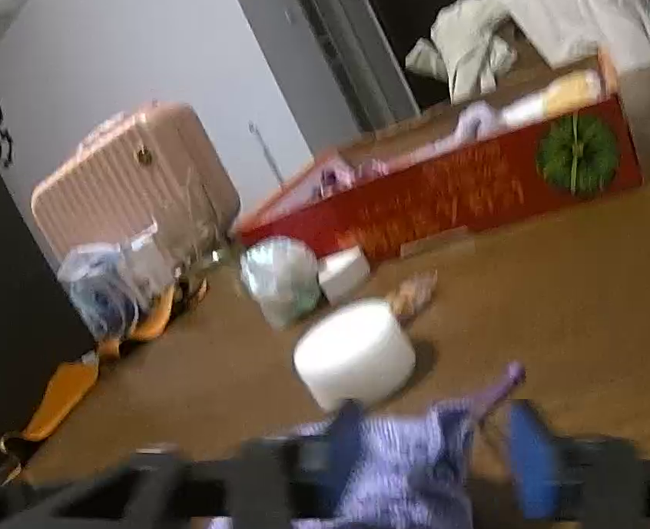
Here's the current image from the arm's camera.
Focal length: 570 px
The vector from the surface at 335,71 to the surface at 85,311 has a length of 11.1 feet.
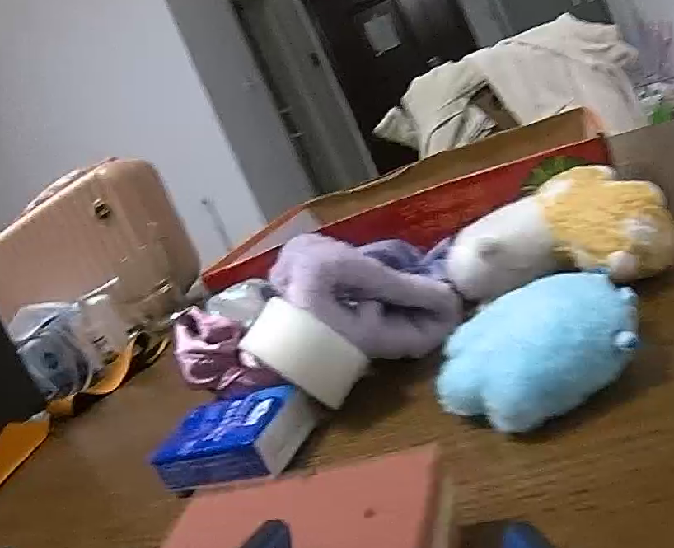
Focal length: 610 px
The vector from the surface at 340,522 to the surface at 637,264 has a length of 0.7 feet.
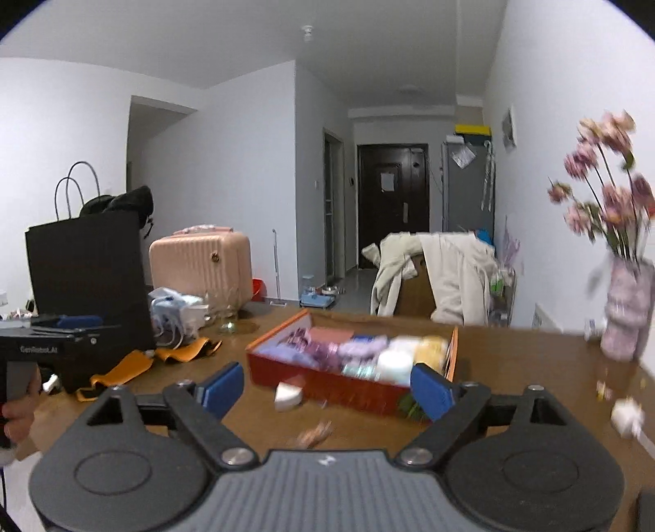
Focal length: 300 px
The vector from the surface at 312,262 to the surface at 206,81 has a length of 8.5 feet.
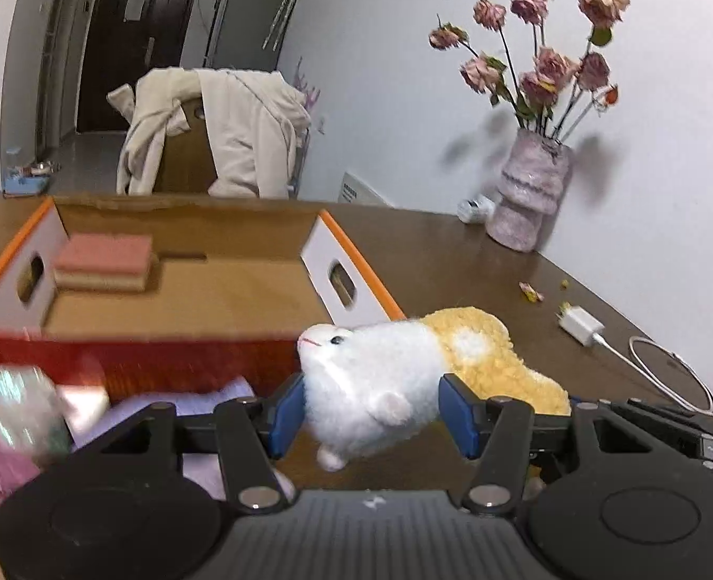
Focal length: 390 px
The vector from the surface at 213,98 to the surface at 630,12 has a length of 3.4 feet.
